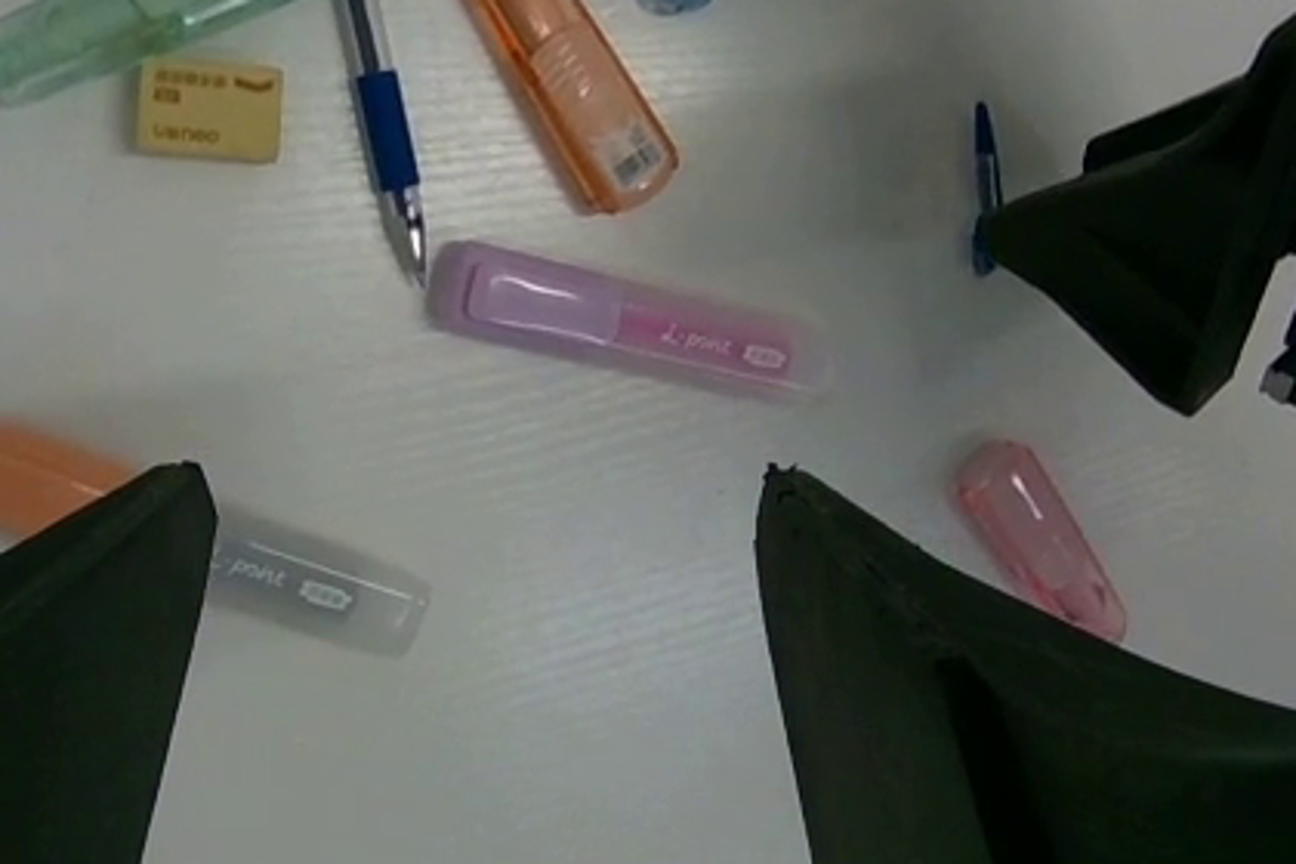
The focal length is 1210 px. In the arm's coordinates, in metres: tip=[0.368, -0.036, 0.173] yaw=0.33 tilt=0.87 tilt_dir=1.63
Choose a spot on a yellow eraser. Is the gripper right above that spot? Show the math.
Yellow eraser: pixel (202, 109)
Spot straight below the gripper: (300, 392)
Error right in the image ≈ -0.023 m
Error up in the image ≈ 0.067 m
Image right, in the arm's axes = (cos(yaw), sin(yaw)) = (cos(0.33), sin(0.33)) = (0.946, 0.324)
Image up, in the arm's axes = (-sin(yaw), cos(yaw)) = (-0.324, 0.946)
Move = error right · image right + error up · image up = -0.023 · (0.946, 0.324) + 0.067 · (-0.324, 0.946) = (-0.043, 0.056) m
New position = tip + move = (0.368, -0.036) + (-0.043, 0.056) = (0.325, 0.020) m
Distance to move = √((-0.043)² + 0.056²) = 0.071 m
Lined up (within 0.02 m)? 0.071 ≥ 0.02, so no
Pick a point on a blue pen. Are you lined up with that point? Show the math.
Blue pen: pixel (381, 103)
Spot straight below the gripper: (300, 392)
Error right in the image ≈ 0.019 m
Error up in the image ≈ 0.072 m
Image right, in the arm's axes = (cos(yaw), sin(yaw)) = (cos(0.33), sin(0.33)) = (0.946, 0.324)
Image up, in the arm's axes = (-sin(yaw), cos(yaw)) = (-0.324, 0.946)
Move = error right · image right + error up · image up = 0.019 · (0.946, 0.324) + 0.072 · (-0.324, 0.946) = (-0.005, 0.074) m
New position = tip + move = (0.368, -0.036) + (-0.005, 0.074) = (0.363, 0.038) m
Distance to move = √((-0.005)² + 0.074²) = 0.074 m
Lined up (within 0.02 m)? 0.074 ≥ 0.02, so no
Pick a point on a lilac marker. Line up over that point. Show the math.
Lilac marker: pixel (492, 294)
Spot straight below the gripper: (300, 392)
Error right in the image ≈ 0.046 m
Error up in the image ≈ 0.024 m
Image right, in the arm's axes = (cos(yaw), sin(yaw)) = (cos(0.33), sin(0.33)) = (0.946, 0.324)
Image up, in the arm's axes = (-sin(yaw), cos(yaw)) = (-0.324, 0.946)
Move = error right · image right + error up · image up = 0.046 · (0.946, 0.324) + 0.024 · (-0.324, 0.946) = (0.036, 0.038) m
New position = tip + move = (0.368, -0.036) + (0.036, 0.038) = (0.404, 0.002) m
Distance to move = √(0.036² + 0.038²) = 0.052 m
Lined up already (within 0.02 m)? 0.052 ≥ 0.02, so no
